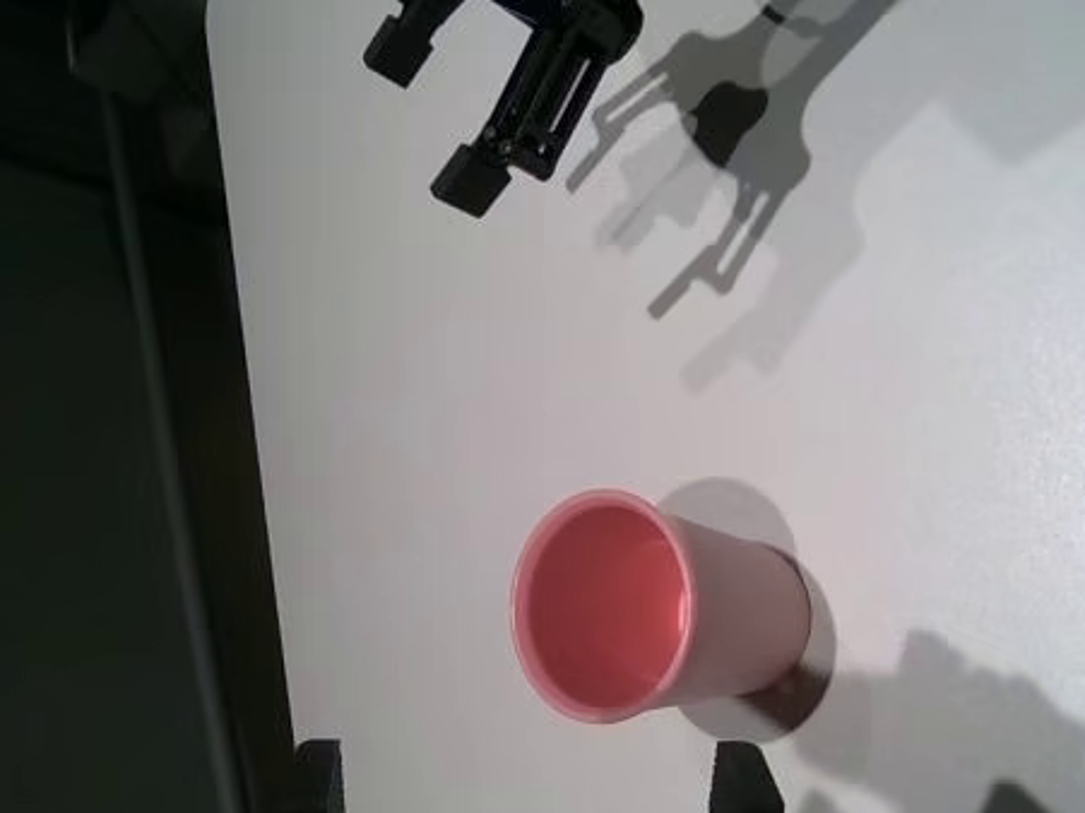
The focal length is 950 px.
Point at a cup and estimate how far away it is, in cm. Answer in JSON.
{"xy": [648, 609], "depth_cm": 33.0}
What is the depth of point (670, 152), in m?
0.385
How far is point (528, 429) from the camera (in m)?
0.424
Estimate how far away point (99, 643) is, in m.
0.997
